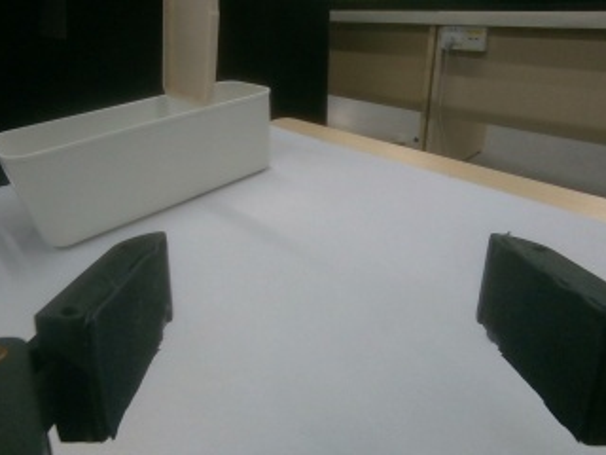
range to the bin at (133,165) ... 15.0 inches.
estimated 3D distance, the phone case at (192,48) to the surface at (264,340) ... 12.1 inches.
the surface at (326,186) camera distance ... 18.2 inches.
